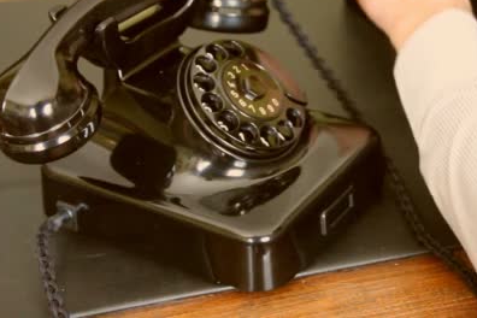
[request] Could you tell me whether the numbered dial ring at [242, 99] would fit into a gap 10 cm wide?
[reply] yes
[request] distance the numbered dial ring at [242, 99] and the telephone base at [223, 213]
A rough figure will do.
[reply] 9 cm
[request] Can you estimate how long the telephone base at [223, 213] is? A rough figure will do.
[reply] 21 cm
